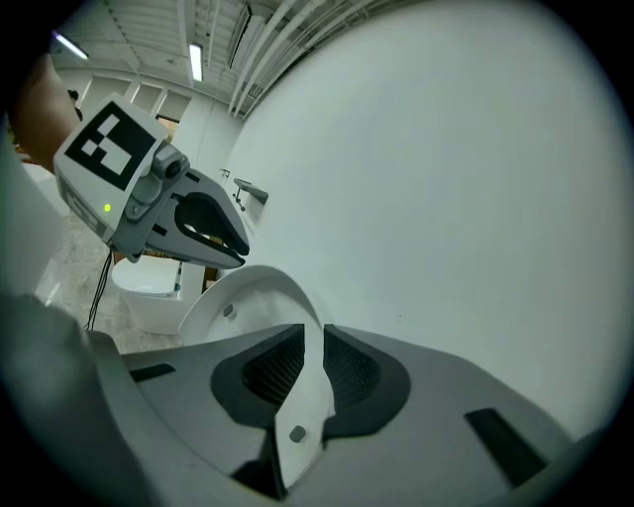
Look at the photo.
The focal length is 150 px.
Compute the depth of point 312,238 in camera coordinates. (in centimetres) 31.7 cm
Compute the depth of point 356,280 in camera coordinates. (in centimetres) 22.7 cm
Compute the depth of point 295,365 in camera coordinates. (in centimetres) 8.8 cm
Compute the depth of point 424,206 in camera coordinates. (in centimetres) 16.9 cm
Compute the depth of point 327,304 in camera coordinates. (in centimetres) 25.7 cm
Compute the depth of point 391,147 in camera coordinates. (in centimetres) 21.1 cm
